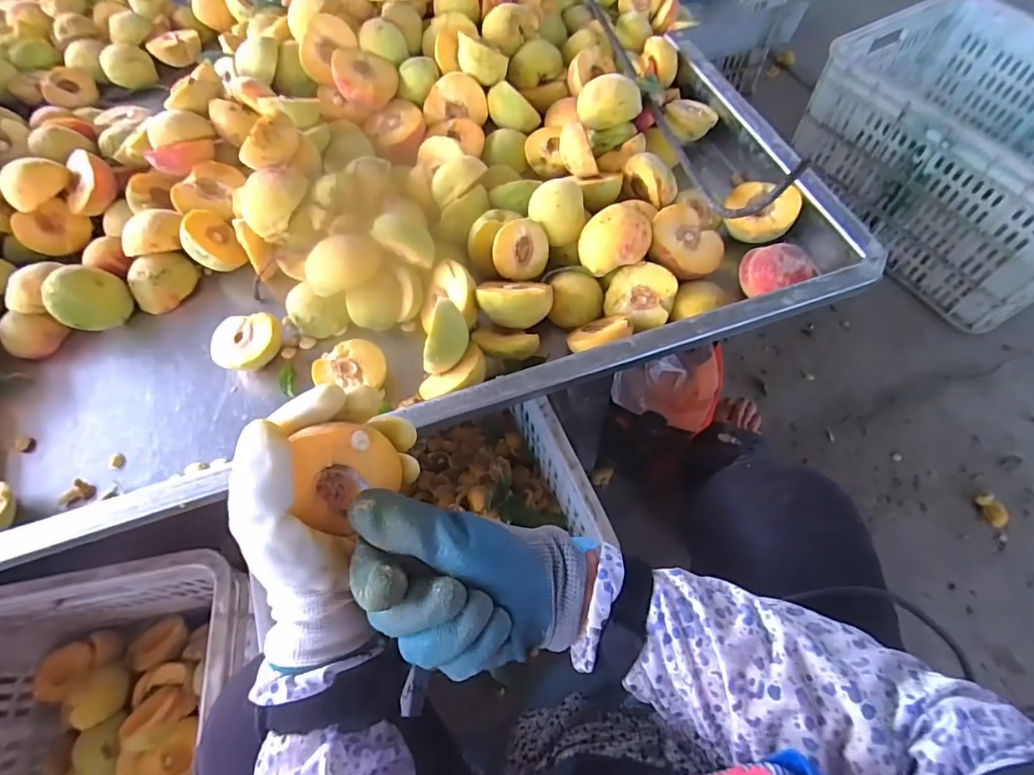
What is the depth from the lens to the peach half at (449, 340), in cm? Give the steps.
Edge pixels: (446, 297), (430, 374)
Physical size parallel to the image plane ≈ 6.3 cm
Size in pixels = sqrt((446 - 430)^2 + (374 - 297)^2) = 79 px
Focal length ≈ 500 px
Depth = focal length * physical size / size in pixels = 500 * 6.3 / 79 = 39.9 cm
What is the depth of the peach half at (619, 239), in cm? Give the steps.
Edge pixels: (577, 252), (650, 223)
Physical size parallel to the image plane ≈ 7.2 cm
Size in pixels = sqrt((650 - 577)^2 + (252 - 223)^2) = 79 px
Depth = focal length * physical size / size in pixels = 500 * 7.2 / 79 = 45.6 cm
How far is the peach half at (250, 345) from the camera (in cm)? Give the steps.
Edge pixels: (210, 342), (282, 342)
Physical size parallel to the image plane ≈ 6.7 cm
Size in pixels = 282 - 210 = 72 px
Depth = focal length * physical size / size in pixels = 500 * 6.7 / 72 = 46.5 cm
